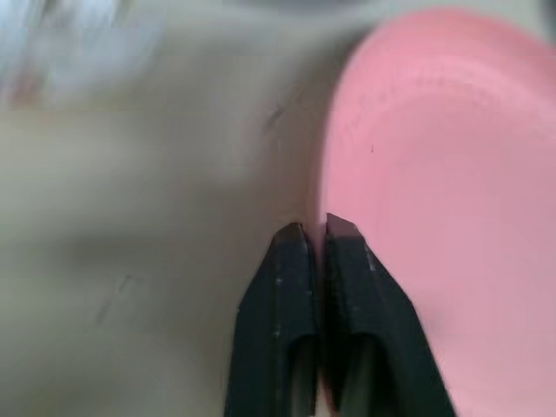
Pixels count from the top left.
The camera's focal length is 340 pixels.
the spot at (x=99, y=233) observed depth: 0.10 meters
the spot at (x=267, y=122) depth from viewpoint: 0.13 meters
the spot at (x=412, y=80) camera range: 0.15 meters
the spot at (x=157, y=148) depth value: 0.11 meters
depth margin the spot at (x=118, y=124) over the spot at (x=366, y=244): 0.04 meters
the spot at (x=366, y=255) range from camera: 0.07 meters
